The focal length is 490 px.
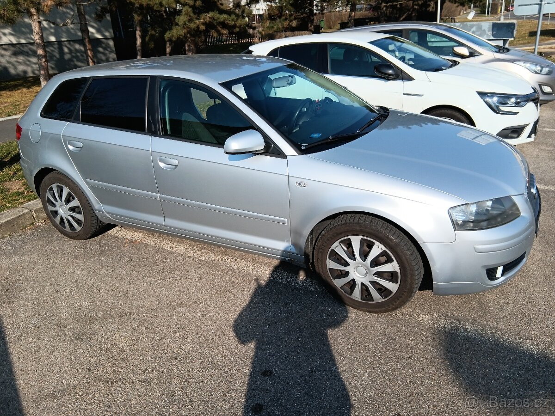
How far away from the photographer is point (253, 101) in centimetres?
367

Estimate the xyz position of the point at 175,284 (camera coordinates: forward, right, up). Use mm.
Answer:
(3922, -819, -614)

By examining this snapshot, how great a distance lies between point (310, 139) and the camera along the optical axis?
3545 millimetres

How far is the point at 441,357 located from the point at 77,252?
336 cm

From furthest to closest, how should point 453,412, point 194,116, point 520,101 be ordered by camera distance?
point 520,101
point 194,116
point 453,412

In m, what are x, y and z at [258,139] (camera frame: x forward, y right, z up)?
(3.33, -0.13, 0.47)

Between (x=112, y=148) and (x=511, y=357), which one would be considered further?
(x=112, y=148)

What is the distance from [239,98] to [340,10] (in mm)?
25816

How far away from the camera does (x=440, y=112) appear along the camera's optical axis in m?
6.18

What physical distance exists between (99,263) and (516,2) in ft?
43.4

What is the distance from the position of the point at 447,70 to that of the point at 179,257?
444 cm

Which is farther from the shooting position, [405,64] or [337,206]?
[405,64]

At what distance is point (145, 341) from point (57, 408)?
0.67m

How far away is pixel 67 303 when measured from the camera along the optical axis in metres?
3.78

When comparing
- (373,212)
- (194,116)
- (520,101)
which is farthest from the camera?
(520,101)

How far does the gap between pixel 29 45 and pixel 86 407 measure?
19964 millimetres

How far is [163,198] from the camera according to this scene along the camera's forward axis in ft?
13.1

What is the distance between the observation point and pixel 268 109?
144 inches

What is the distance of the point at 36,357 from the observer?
3.19 meters

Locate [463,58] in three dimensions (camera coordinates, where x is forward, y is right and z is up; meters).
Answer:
(8.49, 3.24, 2.61)

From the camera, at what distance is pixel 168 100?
13.0 feet

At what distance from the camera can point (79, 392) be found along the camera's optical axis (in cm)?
286

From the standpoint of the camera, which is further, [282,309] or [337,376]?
[282,309]
